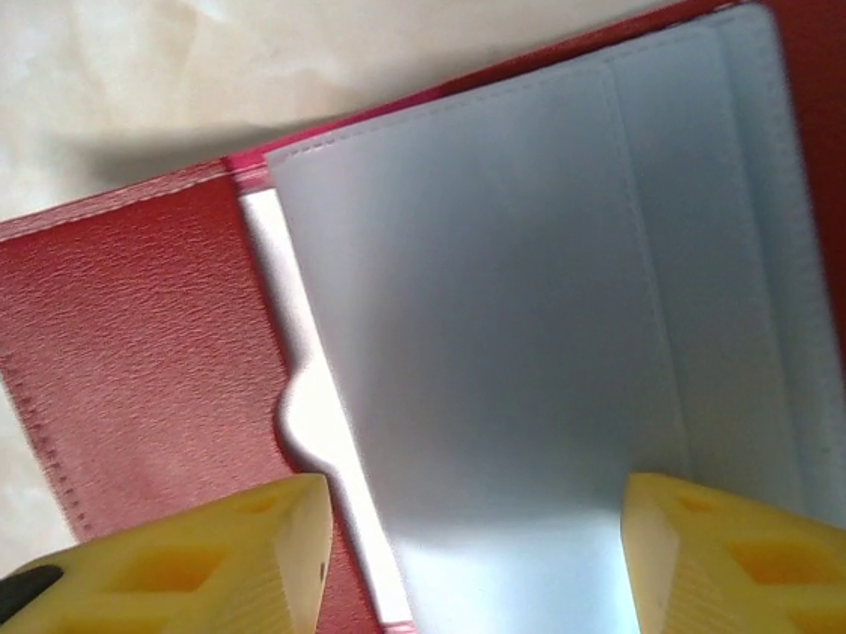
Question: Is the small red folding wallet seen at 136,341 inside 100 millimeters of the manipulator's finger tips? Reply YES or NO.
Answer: YES

